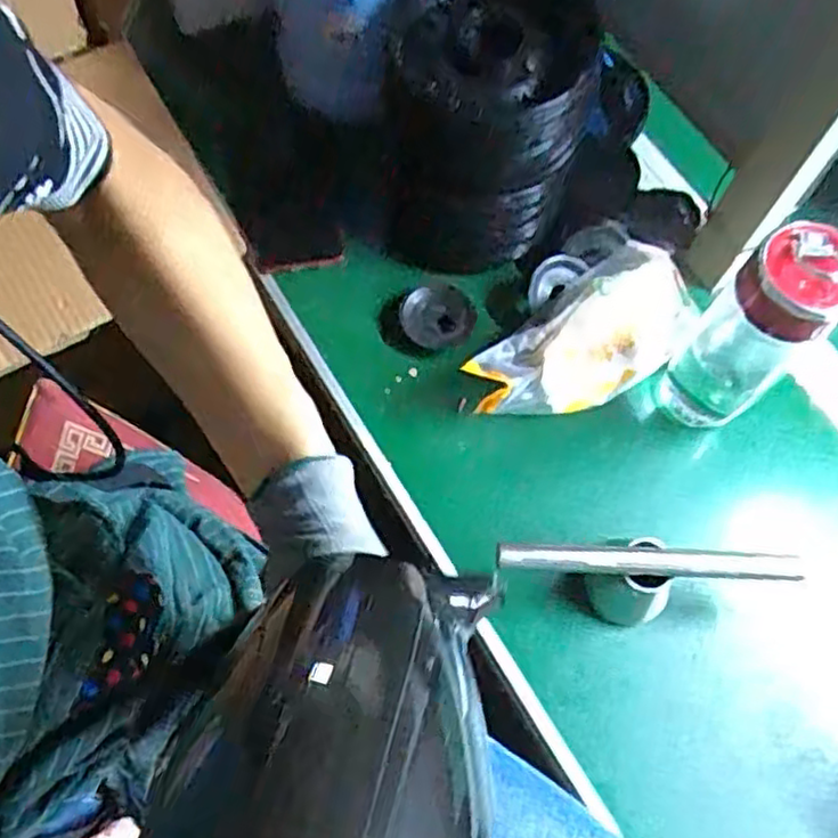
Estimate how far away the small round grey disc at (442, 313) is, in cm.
64.3
